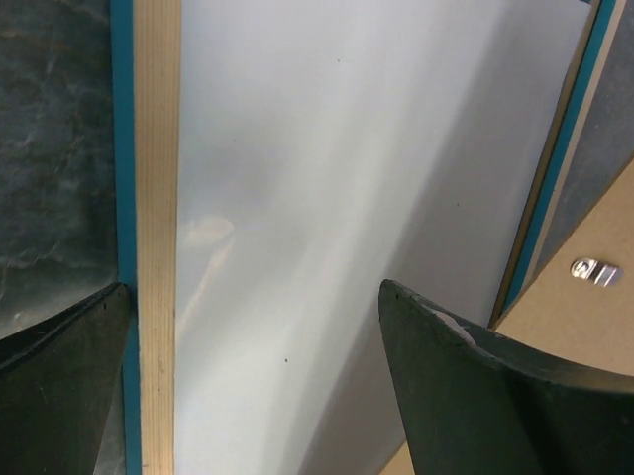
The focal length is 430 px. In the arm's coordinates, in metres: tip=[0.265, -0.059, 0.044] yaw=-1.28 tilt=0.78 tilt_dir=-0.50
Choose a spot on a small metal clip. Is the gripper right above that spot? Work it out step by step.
Small metal clip: pixel (588, 269)
Where the gripper would land: (202, 257)
Gap right in the image ≈ 0.118 m
Gap up in the image ≈ -0.001 m
Image right, in the arm's axes = (cos(yaw), sin(yaw)) = (cos(-1.28), sin(-1.28)) = (0.287, -0.958)
Image up, in the arm's axes = (-sin(yaw), cos(yaw)) = (0.958, 0.287)
Move = gap right × image right + gap up × image up = 0.118 × (0.287, -0.958) + (-0.001) × (0.958, 0.287) = (0.033, -0.113) m
New position = tip + move = (0.265, -0.059) + (0.033, -0.113) = (0.298, -0.172) m
Distance to move = √(0.033² + (-0.113)²) = 0.118 m
Lined up (within 0.02 m)? 0.118 ≥ 0.02, so no
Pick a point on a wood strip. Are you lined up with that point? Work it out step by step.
Wood strip: pixel (157, 319)
Where the gripper would land: (202, 257)
Gap right in the image ≈ -0.025 m
Gap up in the image ≈ -0.018 m
Image right, in the arm's axes = (cos(yaw), sin(yaw)) = (cos(-1.28), sin(-1.28)) = (0.287, -0.958)
Image up, in the arm's axes = (-sin(yaw), cos(yaw)) = (0.958, 0.287)
Move = gap right × image right + gap up × image up = -0.025 × (0.287, -0.958) + (-0.018) × (0.958, 0.287) = (-0.024, 0.019) m
New position = tip + move = (0.265, -0.059) + (-0.024, 0.019) = (0.241, -0.040) m
Distance to move = √((-0.024)² + 0.019²) = 0.031 m
Lined up (within 0.02 m)? 0.031 ≥ 0.02, so no
